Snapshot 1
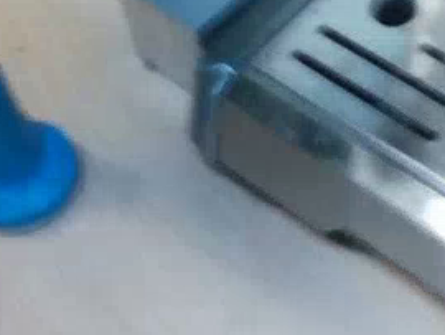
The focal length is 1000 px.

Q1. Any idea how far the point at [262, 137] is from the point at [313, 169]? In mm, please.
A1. 25

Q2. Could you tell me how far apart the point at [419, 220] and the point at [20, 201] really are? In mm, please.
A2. 159

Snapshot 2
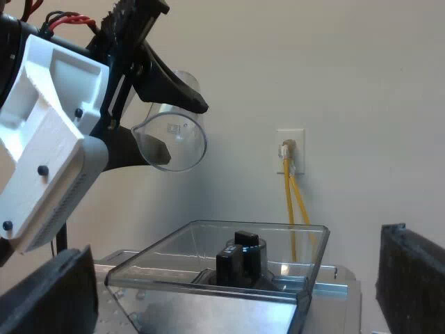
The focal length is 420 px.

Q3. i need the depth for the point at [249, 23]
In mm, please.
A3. 1170

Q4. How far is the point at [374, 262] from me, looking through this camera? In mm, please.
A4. 1166

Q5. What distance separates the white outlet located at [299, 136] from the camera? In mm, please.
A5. 1184

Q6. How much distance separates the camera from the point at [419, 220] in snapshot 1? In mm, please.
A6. 335

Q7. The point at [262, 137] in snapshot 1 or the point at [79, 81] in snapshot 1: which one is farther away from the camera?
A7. point at [79, 81] in snapshot 1

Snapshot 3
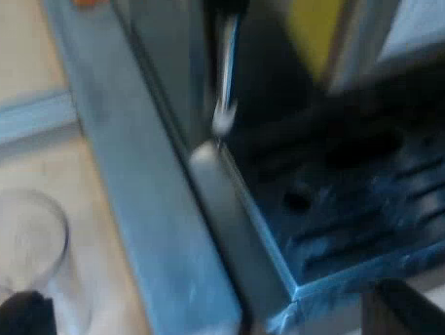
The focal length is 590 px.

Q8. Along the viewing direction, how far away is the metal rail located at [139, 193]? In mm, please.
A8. 370

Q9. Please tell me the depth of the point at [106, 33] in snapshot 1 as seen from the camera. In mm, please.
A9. 481

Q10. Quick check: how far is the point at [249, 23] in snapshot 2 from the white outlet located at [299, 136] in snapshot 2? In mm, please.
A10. 339

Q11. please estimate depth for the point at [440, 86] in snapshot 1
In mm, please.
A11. 360

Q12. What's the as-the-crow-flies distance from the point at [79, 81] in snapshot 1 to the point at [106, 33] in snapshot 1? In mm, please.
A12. 31

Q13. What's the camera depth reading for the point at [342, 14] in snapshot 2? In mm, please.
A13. 1118

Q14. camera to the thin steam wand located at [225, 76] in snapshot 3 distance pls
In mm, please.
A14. 331

